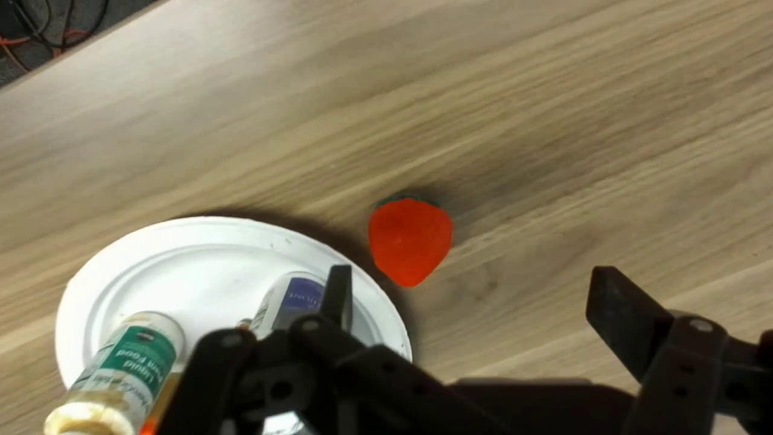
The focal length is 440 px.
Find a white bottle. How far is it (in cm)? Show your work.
Position in the image: (111, 396)
Opposite edges: (90, 362), (150, 408)
Span in pixels = √((150 - 90)² + (408 - 362)²) = 76 px
True span ≈ 4.1 cm
Distance = focal length · true span / span in pixels = 440 · 4.1 / 76 = 23.7 cm
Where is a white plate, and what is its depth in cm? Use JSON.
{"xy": [194, 267], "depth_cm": 27.0}
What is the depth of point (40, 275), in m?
0.27
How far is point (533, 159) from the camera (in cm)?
25.2
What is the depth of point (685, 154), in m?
0.25
